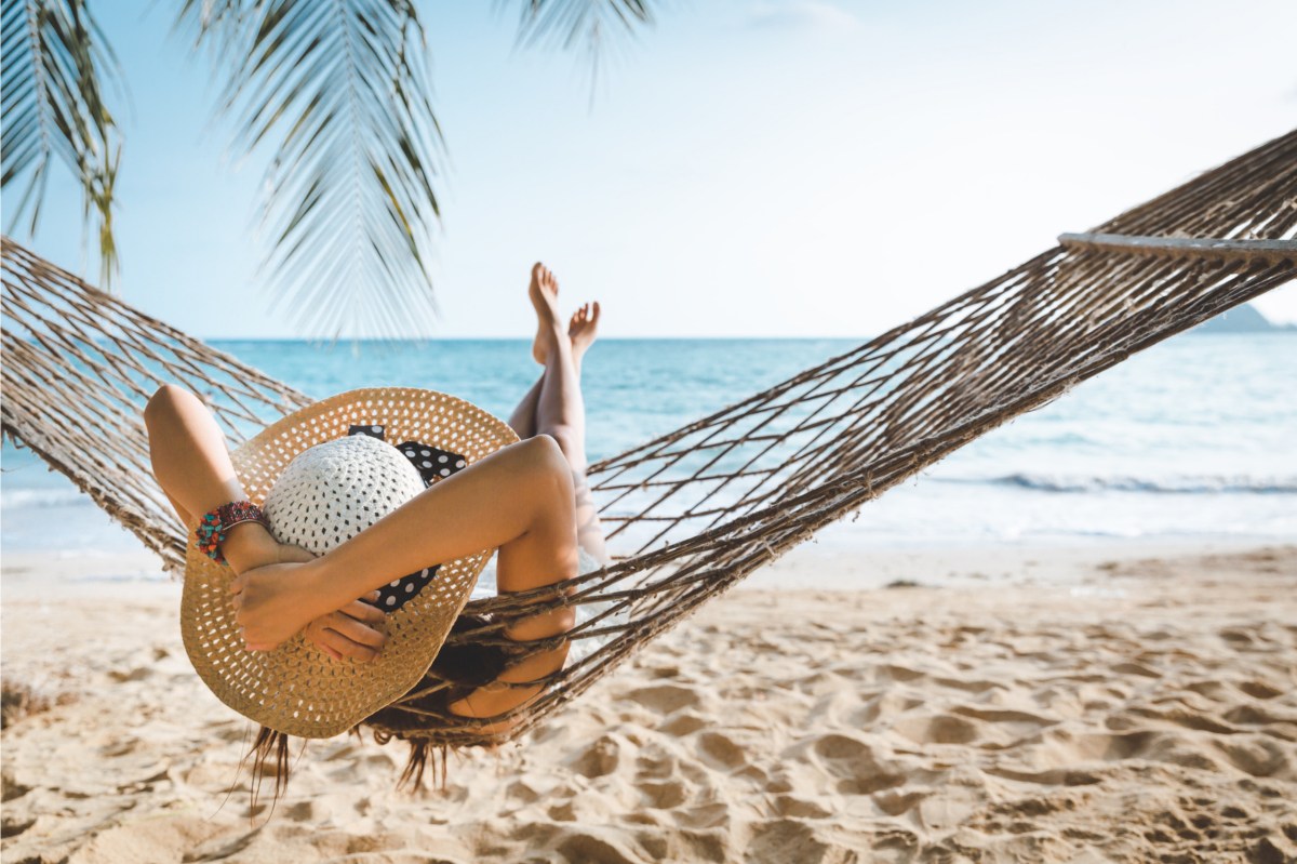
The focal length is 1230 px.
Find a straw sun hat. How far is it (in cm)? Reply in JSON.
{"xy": [323, 513], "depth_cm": 138.6}
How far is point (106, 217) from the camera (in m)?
1.878
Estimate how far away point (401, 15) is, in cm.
137.2
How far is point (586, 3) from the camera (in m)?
1.491
